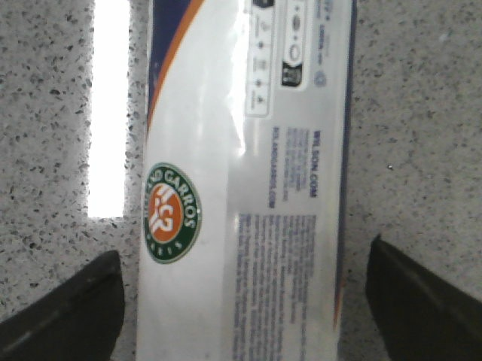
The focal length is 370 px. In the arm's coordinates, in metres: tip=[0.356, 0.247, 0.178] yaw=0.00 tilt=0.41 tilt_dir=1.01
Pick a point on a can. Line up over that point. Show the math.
Can: at (241, 150)
Where the gripper would land: (248, 273)
Gap right in the picture ≈ -0.005 m
Gap up in the picture ≈ 0.038 m
Picture right, in the arm's axes = (cos(yaw), sin(yaw)) = (cos(0.00), sin(0.00)) = (1.000, 0.000)
Picture up, in the arm's axes = (-sin(yaw), cos(yaw)) = (0.000, 1.000)
Move = gap right × picture right + gap up × picture up = -0.005 × (1.000, 0.000) + 0.038 × (0.000, 1.000) = (-0.005, 0.038) m
Target = tip + move = (0.356, 0.247) + (-0.005, 0.038) = (0.351, 0.285) m
Length of the move = √((-0.005)² + 0.038²) = 0.038 m
Lined up to begin with (within 0.02 m)? 0.038 ≥ 0.02, so no
